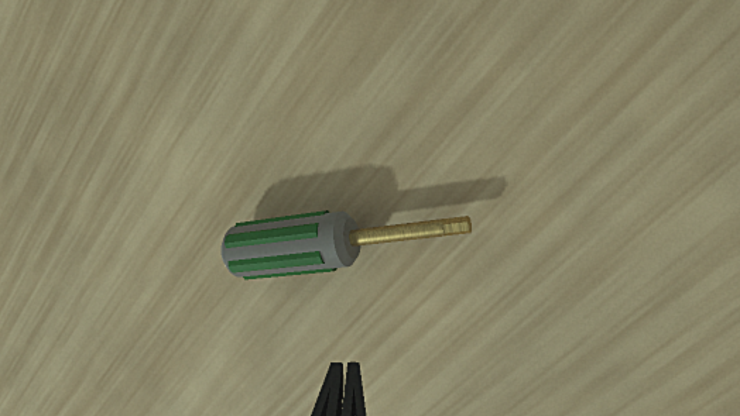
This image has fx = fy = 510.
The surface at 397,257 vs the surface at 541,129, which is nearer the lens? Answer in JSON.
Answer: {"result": "surface at 541,129"}
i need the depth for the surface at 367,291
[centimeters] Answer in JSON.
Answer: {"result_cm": 22.5}
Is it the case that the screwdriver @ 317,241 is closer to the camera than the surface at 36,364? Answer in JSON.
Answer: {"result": true}
